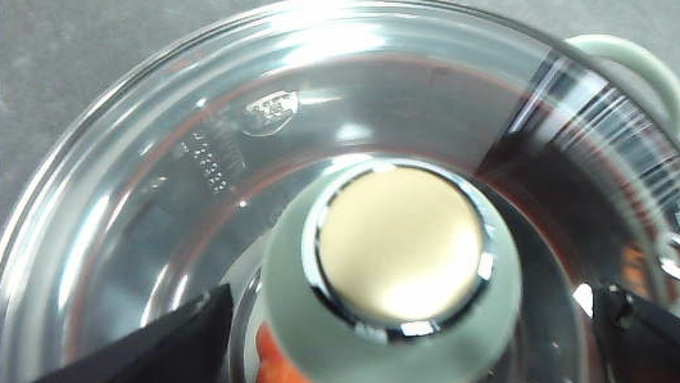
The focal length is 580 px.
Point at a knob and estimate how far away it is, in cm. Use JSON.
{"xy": [393, 283], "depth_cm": 13.8}
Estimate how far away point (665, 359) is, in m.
0.102
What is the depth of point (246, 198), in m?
0.259
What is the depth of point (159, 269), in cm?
23.0
